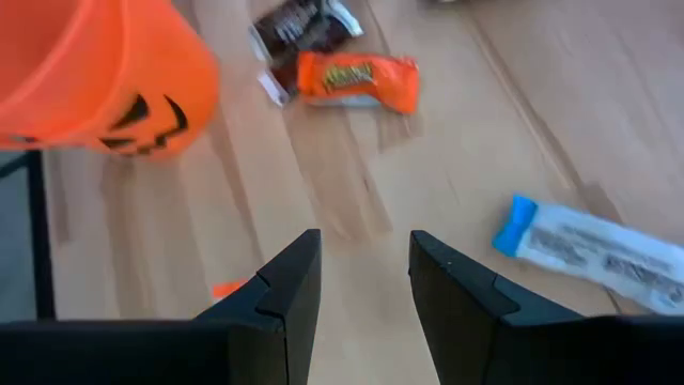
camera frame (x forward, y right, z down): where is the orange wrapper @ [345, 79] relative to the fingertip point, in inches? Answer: (4.3, -0.3, -3.4)
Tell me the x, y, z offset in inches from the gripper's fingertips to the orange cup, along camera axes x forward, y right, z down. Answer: (2.6, -5.0, -3.1)
